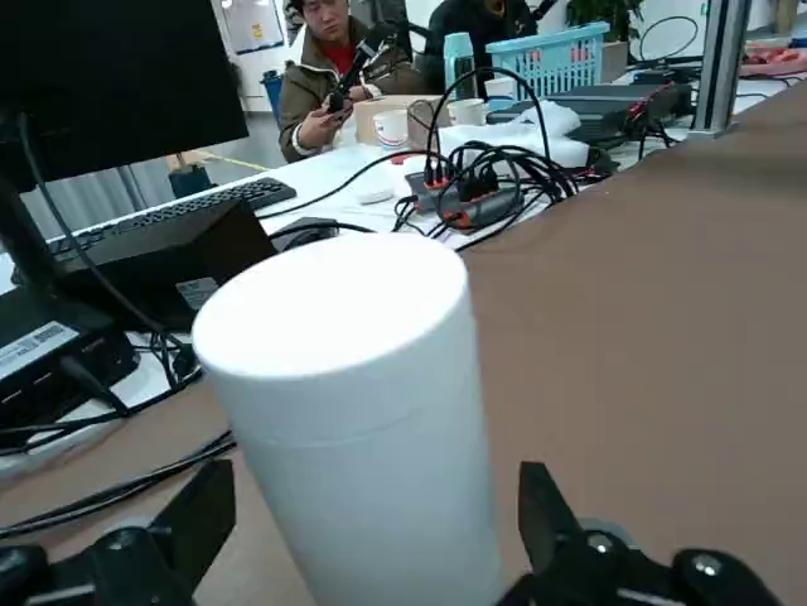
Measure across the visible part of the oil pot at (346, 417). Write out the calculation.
Physical size ≈ 5.3 cm
Edge pixels: (236, 440), (483, 412)
Size in the image = sqrt((483 - 236)^2 + (440 - 412)^2) = 249 px
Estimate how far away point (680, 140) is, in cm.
76.5
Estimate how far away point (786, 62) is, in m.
1.08
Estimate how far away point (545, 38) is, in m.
1.14
